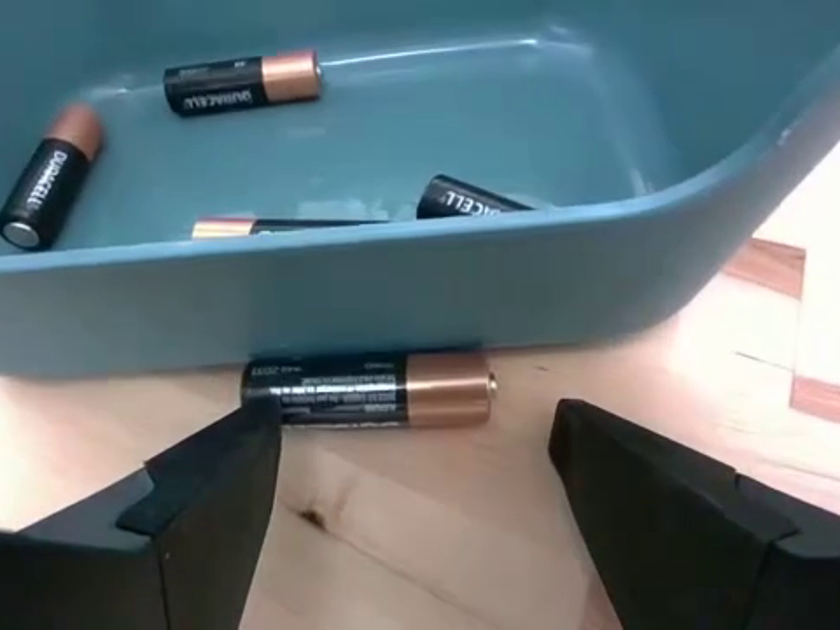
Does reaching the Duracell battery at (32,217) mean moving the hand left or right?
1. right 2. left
2.
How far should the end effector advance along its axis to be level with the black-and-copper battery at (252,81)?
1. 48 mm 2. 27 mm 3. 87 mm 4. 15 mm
3.
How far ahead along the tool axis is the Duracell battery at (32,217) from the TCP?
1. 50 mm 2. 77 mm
1.
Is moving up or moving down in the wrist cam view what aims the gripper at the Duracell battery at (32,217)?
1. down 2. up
2.
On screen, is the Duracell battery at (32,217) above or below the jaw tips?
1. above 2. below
1.
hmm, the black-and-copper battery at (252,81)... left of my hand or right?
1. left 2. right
1.
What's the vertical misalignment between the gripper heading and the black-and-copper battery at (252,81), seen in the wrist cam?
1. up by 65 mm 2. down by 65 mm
1.
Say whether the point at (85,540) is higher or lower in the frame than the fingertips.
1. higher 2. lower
2.
